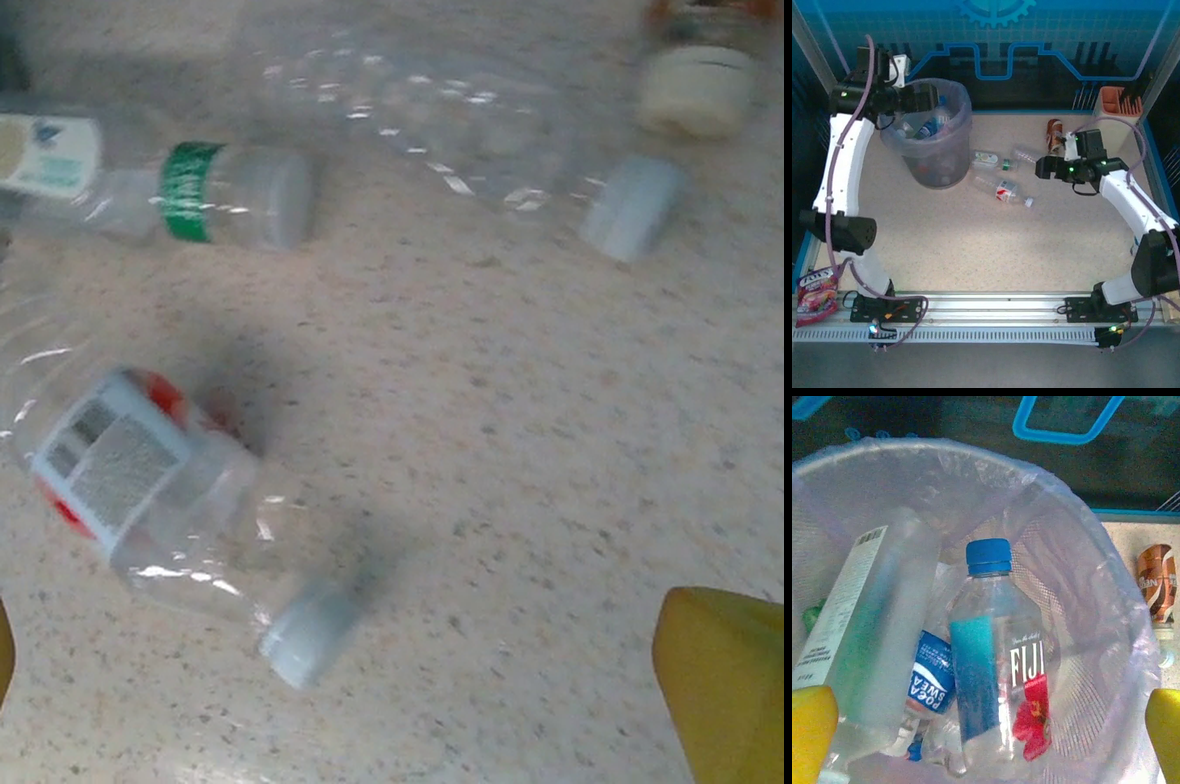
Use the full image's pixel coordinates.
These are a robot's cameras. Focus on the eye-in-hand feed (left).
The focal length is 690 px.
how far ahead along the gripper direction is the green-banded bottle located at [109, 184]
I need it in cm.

19.8 cm

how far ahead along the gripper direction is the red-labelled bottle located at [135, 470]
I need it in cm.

12.0 cm

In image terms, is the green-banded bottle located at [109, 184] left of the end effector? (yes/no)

yes

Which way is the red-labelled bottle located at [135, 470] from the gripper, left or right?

left

